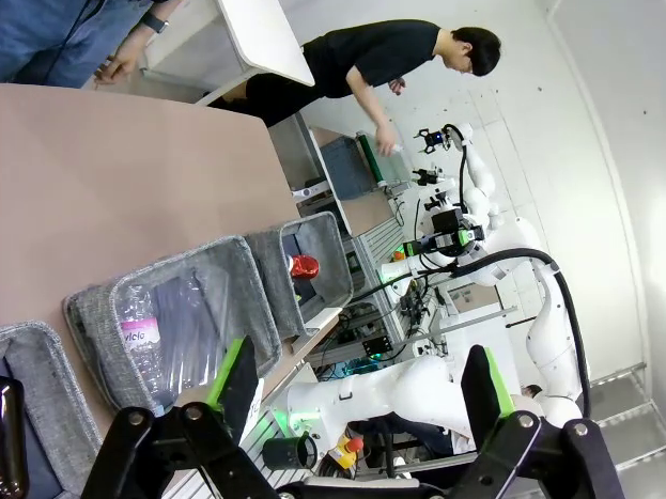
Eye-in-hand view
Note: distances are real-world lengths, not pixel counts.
I want to know how far the spot at pixel (424, 112) is from the spot at pixel (591, 277).
about 2.1 meters
The spot at pixel (591, 277): more than 6.9 meters from the lens or not? (Y/N)
N
Can you tell if the spot at pixel (581, 168) is more than 1 meter away from the camera? (Y/N)
Y
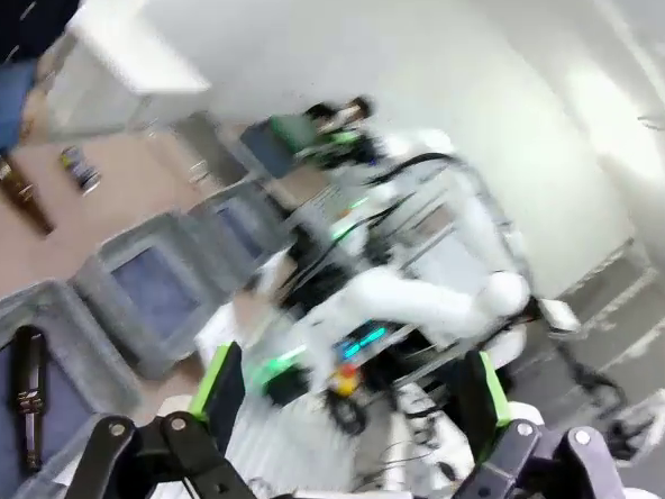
I want to know how far the spot at pixel (416, 11) is from the spot at pixel (258, 24).
about 1.4 meters
The spot at pixel (416, 11): more than 1.5 meters from the lens or not? (Y/N)
Y
Can you tell if the spot at pixel (246, 371) is more than 0.42 meters away from the camera? (Y/N)
Y
